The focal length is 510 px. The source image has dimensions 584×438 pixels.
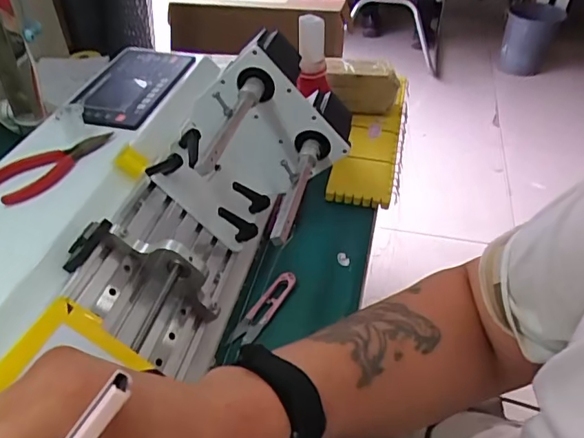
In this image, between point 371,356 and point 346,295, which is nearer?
point 371,356

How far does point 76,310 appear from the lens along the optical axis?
1.105ft

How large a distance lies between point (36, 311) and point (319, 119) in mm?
304

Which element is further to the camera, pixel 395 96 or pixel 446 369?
pixel 395 96

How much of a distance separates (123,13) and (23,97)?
0.545 metres

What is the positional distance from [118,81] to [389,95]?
0.407 metres

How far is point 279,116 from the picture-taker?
0.513 m

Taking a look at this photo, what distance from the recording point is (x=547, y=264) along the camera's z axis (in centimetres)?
32.6

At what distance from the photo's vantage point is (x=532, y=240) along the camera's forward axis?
1.138 ft

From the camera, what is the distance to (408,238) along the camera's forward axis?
1776mm

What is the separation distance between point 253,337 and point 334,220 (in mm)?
193

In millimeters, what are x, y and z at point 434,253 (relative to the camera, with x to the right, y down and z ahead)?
(499, 121, 1803)

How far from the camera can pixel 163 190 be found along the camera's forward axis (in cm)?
48.1

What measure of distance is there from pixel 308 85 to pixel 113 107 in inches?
10.09

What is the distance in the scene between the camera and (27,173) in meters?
0.475

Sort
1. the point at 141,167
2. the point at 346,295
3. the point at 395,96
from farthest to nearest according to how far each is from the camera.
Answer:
the point at 395,96 → the point at 346,295 → the point at 141,167

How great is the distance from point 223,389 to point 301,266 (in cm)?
30.7

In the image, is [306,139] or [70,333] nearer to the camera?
[70,333]

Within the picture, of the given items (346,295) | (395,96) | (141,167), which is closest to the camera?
(141,167)

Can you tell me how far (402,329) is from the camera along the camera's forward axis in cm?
35.5

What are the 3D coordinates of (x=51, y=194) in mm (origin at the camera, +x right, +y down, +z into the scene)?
(-220, -22, 461)

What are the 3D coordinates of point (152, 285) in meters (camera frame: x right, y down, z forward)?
(-0.118, 0.056, 0.431)

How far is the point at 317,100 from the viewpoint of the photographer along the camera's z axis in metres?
0.555
